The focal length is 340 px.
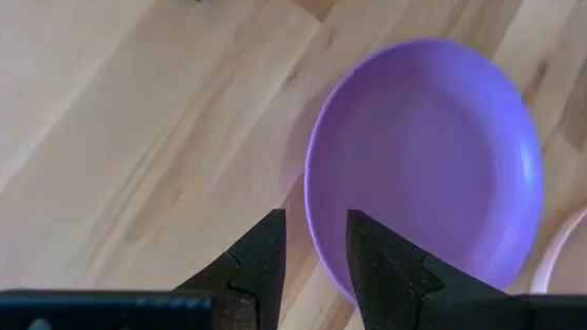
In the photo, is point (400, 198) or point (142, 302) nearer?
point (142, 302)

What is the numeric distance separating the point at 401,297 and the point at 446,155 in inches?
8.81

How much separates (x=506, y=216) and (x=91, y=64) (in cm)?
31.1

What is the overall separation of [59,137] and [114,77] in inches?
1.78

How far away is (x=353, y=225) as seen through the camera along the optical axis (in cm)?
9.6

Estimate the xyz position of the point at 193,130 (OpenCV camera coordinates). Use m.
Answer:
(-0.062, -0.021, 0.206)

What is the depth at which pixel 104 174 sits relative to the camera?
190 mm

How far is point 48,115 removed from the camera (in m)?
0.18

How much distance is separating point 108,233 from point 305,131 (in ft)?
0.44

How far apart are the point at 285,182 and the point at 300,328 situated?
3.88 inches

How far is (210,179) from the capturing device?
20.9 cm

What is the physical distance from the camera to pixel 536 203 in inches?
10.32

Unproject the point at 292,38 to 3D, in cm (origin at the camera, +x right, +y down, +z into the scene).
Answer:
(-0.1, -8.5, 22.8)

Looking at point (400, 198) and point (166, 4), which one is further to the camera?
point (400, 198)

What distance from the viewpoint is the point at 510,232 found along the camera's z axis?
266mm

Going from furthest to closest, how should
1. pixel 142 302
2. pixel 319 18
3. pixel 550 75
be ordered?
pixel 550 75 → pixel 319 18 → pixel 142 302

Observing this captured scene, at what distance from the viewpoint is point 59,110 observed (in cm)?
18.4

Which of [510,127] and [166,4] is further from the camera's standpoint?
[510,127]

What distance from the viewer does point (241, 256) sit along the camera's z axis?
0.07m

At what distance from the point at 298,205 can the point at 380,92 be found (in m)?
0.10

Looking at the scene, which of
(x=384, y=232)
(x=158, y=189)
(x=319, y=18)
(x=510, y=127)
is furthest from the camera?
(x=510, y=127)

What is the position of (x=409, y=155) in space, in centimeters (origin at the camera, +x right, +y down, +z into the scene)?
(8.6, -0.7, 25.4)

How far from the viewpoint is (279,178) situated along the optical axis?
223mm
